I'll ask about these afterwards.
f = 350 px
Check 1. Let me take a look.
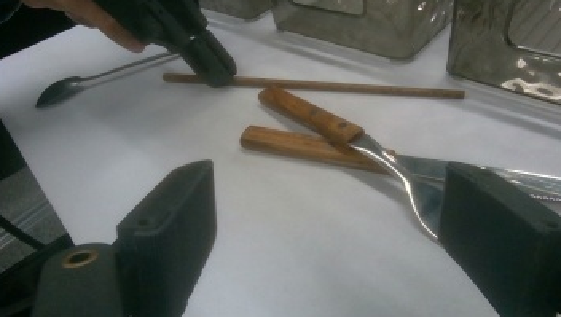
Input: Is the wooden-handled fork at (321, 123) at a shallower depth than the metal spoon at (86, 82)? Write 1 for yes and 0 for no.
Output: 1
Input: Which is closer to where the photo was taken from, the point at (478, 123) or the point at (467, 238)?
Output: the point at (467, 238)
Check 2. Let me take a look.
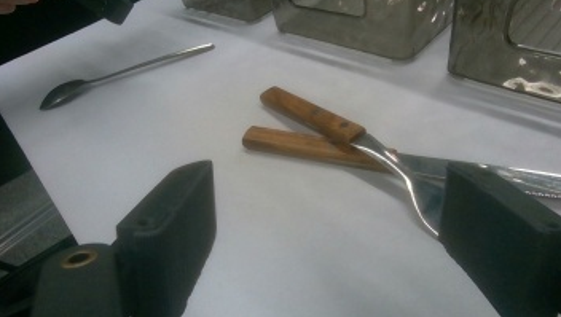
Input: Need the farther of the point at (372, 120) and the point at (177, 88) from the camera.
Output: the point at (177, 88)
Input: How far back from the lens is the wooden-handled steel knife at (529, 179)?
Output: about 166 mm
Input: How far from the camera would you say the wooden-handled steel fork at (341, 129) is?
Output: about 197 mm
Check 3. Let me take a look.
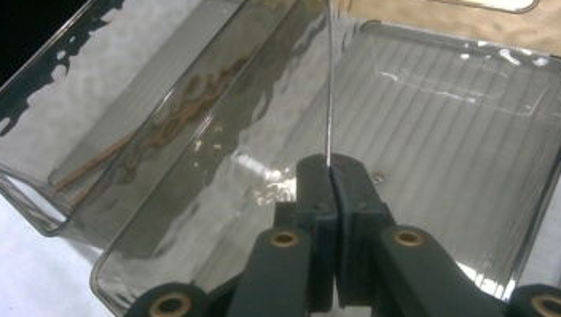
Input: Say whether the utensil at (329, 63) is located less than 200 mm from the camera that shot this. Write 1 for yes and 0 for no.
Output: 0
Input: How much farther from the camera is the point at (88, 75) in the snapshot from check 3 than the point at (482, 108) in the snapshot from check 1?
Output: 106 mm
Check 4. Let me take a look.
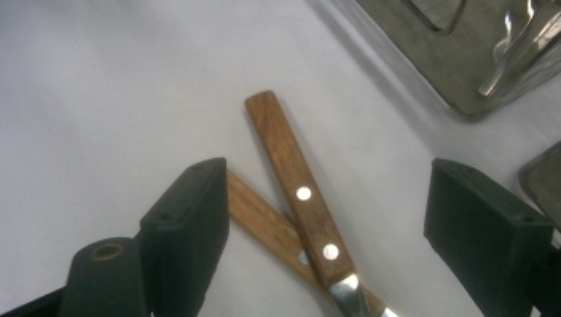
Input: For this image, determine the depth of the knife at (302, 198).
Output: about 145 mm
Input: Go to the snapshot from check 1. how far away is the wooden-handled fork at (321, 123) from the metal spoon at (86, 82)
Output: about 271 mm
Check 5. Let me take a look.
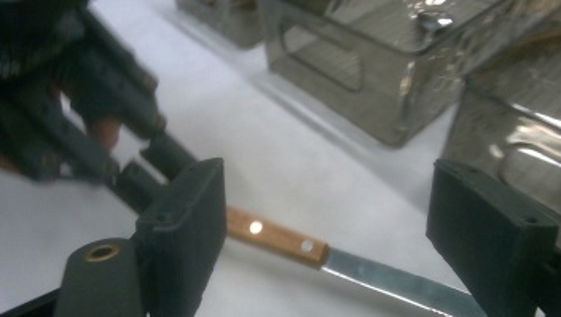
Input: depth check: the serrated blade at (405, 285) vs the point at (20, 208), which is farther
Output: the point at (20, 208)
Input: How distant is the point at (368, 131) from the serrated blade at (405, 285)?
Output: about 118 mm
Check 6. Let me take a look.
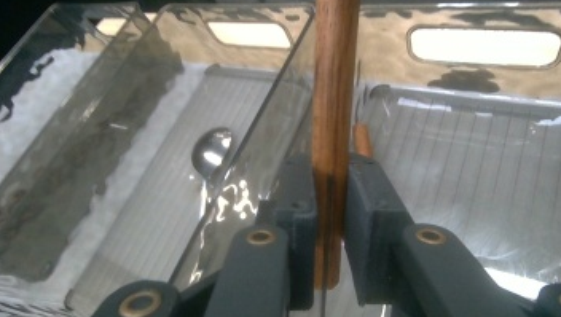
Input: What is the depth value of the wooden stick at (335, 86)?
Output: about 81 mm
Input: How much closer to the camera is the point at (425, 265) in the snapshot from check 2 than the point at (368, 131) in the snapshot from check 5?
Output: 96 mm
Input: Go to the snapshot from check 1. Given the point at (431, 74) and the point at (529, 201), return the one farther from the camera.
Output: the point at (431, 74)
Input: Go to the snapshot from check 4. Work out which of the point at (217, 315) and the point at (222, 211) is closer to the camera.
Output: the point at (222, 211)
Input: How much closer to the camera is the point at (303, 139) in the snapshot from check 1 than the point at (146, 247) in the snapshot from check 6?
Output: 73 mm
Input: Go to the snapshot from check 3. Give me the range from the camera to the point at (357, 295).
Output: about 78 mm
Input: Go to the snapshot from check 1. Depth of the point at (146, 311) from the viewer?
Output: about 69 mm
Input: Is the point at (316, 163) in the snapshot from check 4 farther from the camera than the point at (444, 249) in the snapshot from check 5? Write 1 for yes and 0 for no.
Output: 1
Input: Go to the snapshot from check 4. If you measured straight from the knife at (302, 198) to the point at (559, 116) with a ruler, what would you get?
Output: about 140 mm
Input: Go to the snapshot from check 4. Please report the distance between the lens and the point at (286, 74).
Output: about 190 mm
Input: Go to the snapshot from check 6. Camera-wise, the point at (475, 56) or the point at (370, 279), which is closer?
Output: the point at (370, 279)
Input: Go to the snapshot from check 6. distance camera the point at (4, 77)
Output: about 380 mm
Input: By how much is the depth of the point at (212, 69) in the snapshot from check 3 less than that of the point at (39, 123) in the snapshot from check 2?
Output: 108 mm
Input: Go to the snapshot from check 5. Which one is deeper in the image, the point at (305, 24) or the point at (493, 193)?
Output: the point at (305, 24)
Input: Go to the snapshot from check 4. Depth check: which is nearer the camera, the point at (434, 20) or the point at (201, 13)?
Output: the point at (434, 20)
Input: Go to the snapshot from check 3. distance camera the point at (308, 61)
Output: about 245 mm
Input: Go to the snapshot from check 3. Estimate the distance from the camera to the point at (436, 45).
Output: about 254 mm
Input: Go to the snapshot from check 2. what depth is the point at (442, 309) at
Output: about 136 mm
